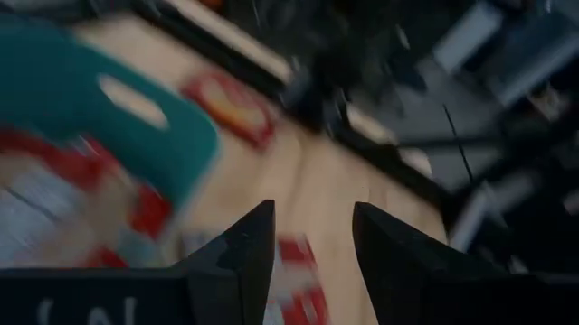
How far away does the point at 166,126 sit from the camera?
0.275 m

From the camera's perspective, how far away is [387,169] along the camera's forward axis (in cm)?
61.4

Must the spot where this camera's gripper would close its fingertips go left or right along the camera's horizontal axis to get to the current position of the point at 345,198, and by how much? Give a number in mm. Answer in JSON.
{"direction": "right", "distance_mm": 80}

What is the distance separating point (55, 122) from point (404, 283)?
0.336 m

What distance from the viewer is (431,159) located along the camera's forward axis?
30.24 inches

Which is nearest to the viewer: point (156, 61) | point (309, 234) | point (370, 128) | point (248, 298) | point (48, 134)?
point (248, 298)

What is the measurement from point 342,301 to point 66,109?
36.2 cm

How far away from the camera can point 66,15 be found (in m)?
0.411

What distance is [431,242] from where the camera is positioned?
73 mm

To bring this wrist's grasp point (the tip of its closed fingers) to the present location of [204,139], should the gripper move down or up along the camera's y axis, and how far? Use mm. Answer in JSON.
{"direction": "up", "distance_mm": 42}

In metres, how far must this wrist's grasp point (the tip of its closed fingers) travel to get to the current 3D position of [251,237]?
0.041

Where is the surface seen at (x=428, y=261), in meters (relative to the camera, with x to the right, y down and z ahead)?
(0.030, 0.021, 0.063)

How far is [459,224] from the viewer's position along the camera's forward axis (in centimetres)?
57.9

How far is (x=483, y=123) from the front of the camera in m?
4.381

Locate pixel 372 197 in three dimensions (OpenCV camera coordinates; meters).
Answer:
(0.148, 0.058, 0.534)

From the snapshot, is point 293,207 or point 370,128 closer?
point 293,207

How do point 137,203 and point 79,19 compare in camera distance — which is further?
point 79,19

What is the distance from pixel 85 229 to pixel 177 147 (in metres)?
0.100

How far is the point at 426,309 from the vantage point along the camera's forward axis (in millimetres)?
61

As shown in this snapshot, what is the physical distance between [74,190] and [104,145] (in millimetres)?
77

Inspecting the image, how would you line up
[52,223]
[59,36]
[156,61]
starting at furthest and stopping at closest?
[156,61] > [59,36] > [52,223]

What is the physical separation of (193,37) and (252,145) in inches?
10.35

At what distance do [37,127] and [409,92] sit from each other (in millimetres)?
3986

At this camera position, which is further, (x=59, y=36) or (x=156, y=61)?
(x=156, y=61)

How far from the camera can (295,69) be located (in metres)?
0.647

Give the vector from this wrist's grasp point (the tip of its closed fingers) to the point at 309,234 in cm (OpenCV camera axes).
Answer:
(1.5, 7.5, 29.1)

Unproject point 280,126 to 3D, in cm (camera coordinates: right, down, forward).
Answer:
(-2.0, -6.9, 52.7)
